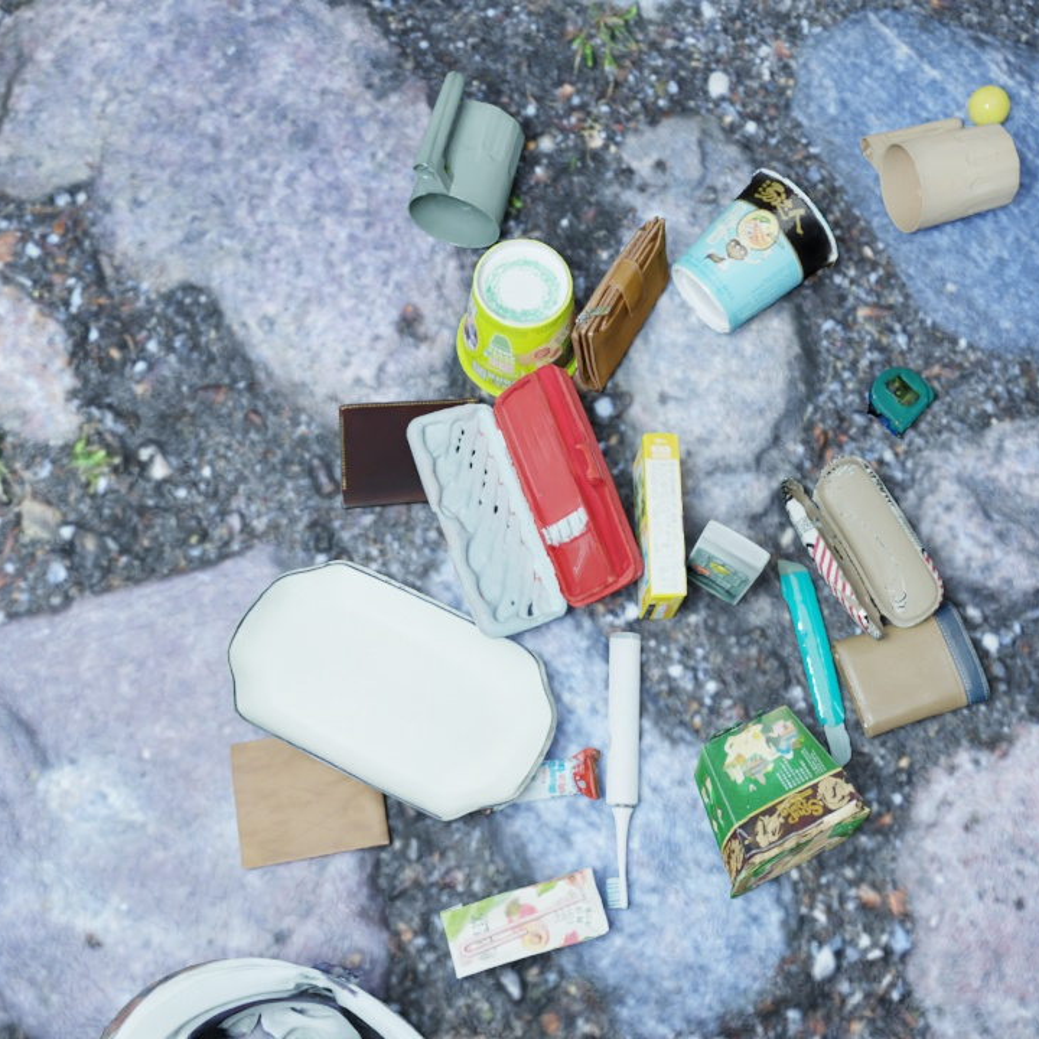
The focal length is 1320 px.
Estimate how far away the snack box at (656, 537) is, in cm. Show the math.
Endpoints: (655, 432), (663, 619)
Actual span ≈ 15.7 cm
Span in pixels = sqrt((663 - 655)^2 + (619 - 432)^2) = 187 px
Depth = focal length * actual span / span in pixels = 1320 * 15.7 / 187 = 110.8 cm
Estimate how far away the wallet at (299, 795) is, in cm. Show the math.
Endpoints: (234, 803), (385, 803)
Actual span ≈ 12.0 cm
Span in pixels = 385 - 234 = 151 px
Depth = focal length * actual span / span in pixels = 1320 * 12.0 / 151 = 104.9 cm
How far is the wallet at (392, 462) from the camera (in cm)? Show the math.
Endpoints: (343, 504), (475, 399)
Actual span ≈ 14.5 cm
Span in pixels = sqrt((475 - 343)^2 + (504 - 399)^2) = 169 px
Depth = focal length * actual span / span in pixels = 1320 * 14.5 / 169 = 113.3 cm
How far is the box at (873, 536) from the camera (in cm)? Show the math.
Endpoints: (824, 468), (920, 623)
Actual span ≈ 15.5 cm
Span in pixels = sqrt((920 - 824)^2 + (623 - 468)^2) = 182 px
Depth = focal length * actual span / span in pixels = 1320 * 15.5 / 182 = 112.4 cm
